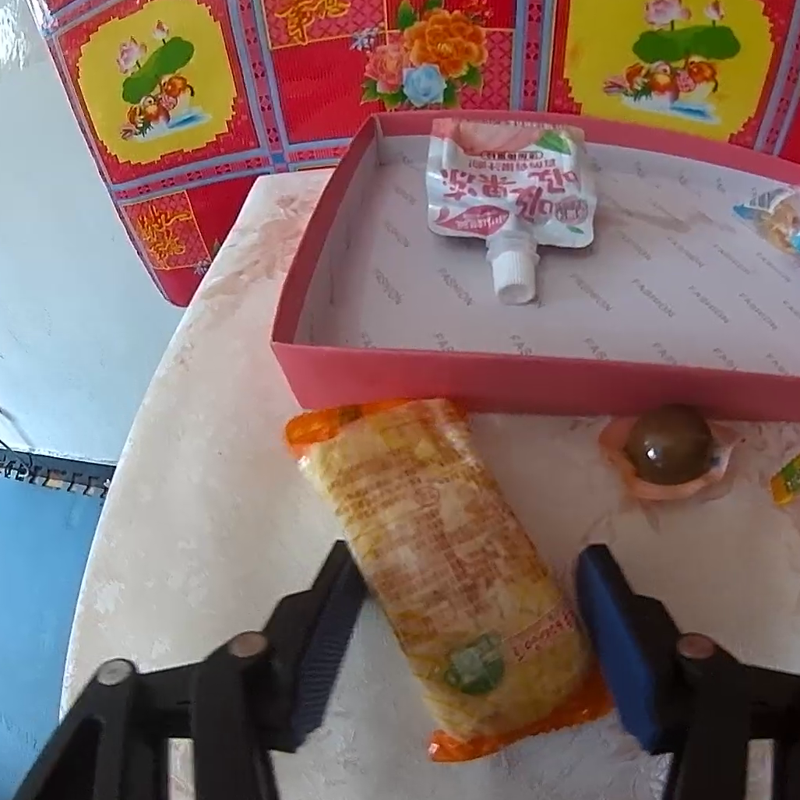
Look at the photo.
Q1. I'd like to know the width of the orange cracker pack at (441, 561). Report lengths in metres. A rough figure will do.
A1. The orange cracker pack at (441, 561): about 0.04 metres.

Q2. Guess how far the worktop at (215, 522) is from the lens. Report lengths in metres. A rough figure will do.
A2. I'd say 0.13 metres.

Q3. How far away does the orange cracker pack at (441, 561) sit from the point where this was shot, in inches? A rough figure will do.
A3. I'd say 4 inches.

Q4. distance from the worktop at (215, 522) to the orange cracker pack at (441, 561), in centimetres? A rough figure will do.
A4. Close to 7 centimetres.

